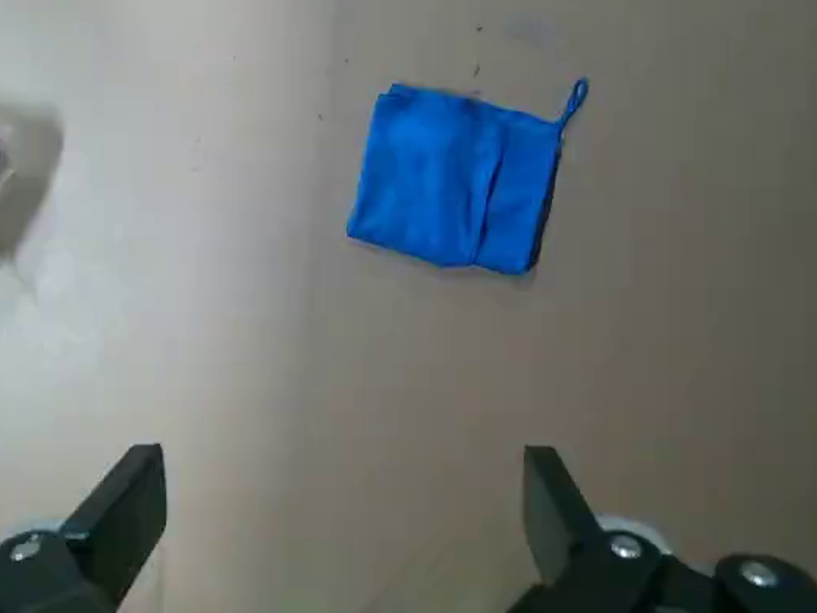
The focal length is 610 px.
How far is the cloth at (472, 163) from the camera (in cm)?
54.6
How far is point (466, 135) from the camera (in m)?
0.541
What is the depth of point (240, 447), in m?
0.599
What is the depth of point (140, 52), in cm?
55.6
